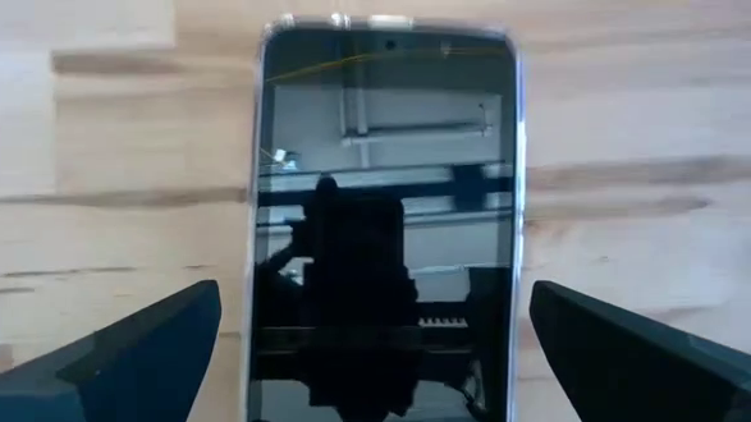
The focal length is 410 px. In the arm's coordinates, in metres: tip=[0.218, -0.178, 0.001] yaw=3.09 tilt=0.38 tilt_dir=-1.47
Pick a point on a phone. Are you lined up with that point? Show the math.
Phone: at (383, 230)
Spot straight below the gripper: (378, 294)
Offset right in the picture: about 0.001 m
Offset up in the picture: about 0.018 m
Picture right, in the arm's axes = (cos(yaw), sin(yaw)) = (cos(3.09), sin(3.09)) = (-0.999, 0.052)
Picture up, in the arm's axes = (-sin(yaw), cos(yaw)) = (-0.052, -0.999)
Move = offset right * picture right + offset up * picture up = 0.001 * (-0.999, 0.052) + 0.018 * (-0.052, -0.999) = (-0.002, -0.018) m
New position = tip + move = (0.218, -0.178) + (-0.002, -0.018) = (0.216, -0.196) m
Length of the move = sqrt((-0.002)^2 + (-0.018)^2) = 0.018 m
Lined up (within 0.02 m)? 0.018 < 0.02, so yes
